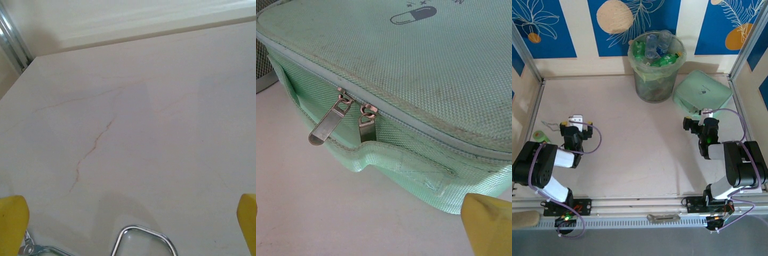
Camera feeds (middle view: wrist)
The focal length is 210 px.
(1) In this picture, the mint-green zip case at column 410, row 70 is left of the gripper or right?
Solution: Right
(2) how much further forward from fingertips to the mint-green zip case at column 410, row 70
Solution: 5.0 cm
